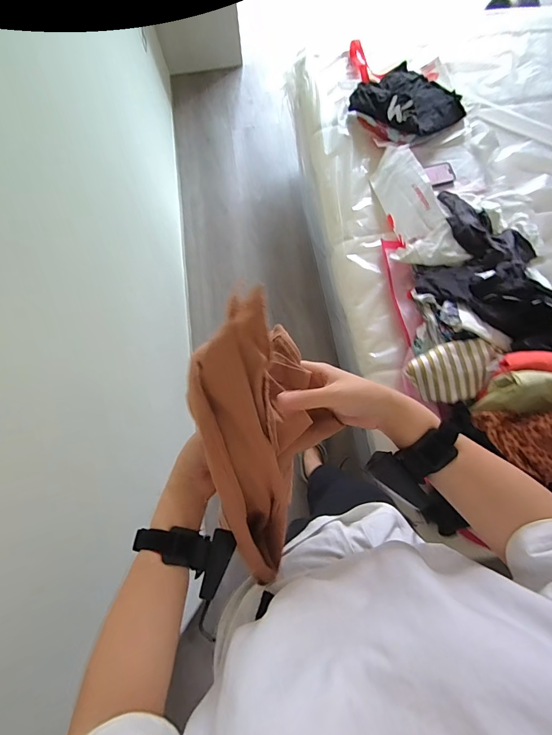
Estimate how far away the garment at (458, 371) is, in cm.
85.4
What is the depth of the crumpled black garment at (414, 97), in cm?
118.7
